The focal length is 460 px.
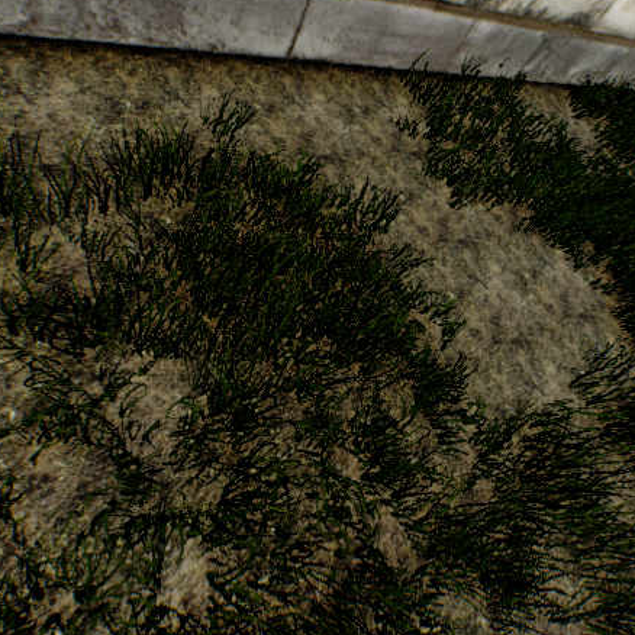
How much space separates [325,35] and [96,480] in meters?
3.71

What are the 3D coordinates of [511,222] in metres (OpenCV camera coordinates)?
(1.95, -0.96, 4.47)

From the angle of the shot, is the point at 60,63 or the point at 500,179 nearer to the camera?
the point at 60,63

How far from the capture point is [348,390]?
298 centimetres

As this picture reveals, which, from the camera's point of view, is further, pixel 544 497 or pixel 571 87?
pixel 571 87

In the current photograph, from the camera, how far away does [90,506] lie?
7.67 feet

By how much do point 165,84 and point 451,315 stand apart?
285 cm

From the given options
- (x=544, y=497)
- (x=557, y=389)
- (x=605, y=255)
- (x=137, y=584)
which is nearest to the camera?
(x=137, y=584)

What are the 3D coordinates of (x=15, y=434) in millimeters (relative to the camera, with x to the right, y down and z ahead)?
(-1428, 550, 2350)

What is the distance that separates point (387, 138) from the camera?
4301 mm

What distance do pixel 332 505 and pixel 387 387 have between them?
87cm

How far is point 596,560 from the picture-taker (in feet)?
10.6

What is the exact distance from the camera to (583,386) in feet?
12.0

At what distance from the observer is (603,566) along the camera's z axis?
2.95 metres

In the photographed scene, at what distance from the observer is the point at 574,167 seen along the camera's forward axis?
5.11 m

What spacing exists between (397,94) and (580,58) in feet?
9.16

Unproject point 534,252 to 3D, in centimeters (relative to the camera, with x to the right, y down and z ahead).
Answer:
(215, -64, 441)

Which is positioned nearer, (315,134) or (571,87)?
(315,134)

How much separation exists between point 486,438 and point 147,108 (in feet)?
11.1

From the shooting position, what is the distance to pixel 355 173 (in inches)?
155

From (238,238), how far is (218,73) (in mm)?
1785

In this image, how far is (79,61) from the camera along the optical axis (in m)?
3.38

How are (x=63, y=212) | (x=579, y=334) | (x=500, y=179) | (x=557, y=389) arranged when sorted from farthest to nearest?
(x=500, y=179) > (x=579, y=334) > (x=557, y=389) > (x=63, y=212)
